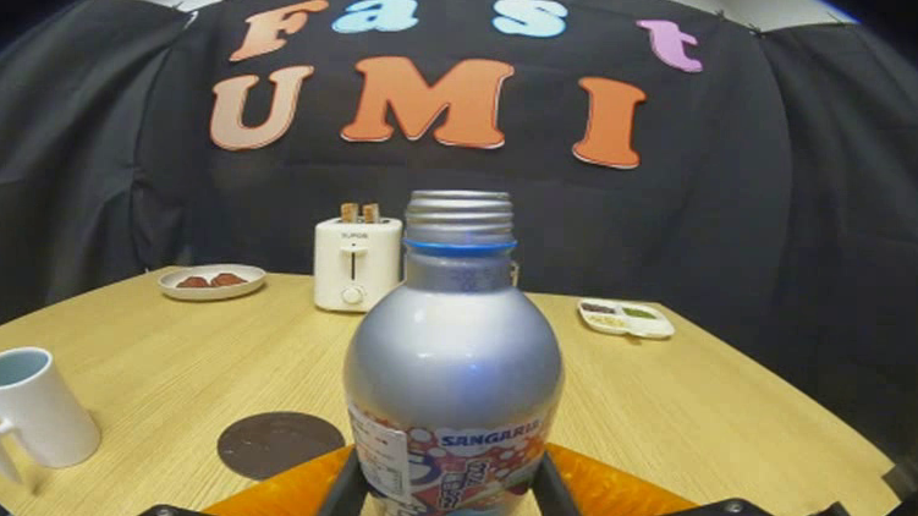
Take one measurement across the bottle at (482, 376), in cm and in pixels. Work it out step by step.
Real span ≈ 6.3 cm
Opposite edges: (345, 376), (561, 376)
Span in pixels = 561 - 345 = 216 px
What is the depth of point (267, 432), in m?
0.282
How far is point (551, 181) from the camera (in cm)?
82.0
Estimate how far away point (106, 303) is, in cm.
52.4
